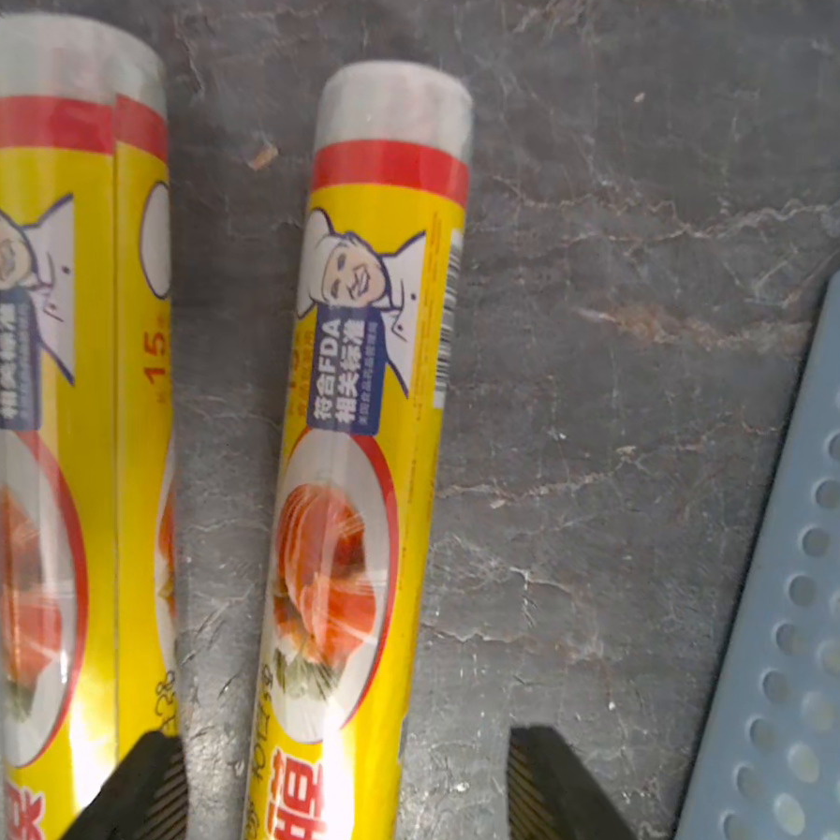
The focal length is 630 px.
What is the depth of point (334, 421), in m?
0.144
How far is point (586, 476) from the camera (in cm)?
20.3
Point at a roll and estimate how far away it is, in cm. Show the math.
Pixel: (394, 117)
Opposite edges: (275, 523), (428, 540)
Size in pixels = sqrt((428 - 275)^2 + (540 - 523)^2) = 154 px
Actual size ≈ 3.7 cm
Distance from the camera = focal length * actual size / size in pixels = 630 * 3.7 / 154 = 15.1 cm
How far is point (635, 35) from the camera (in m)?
0.197
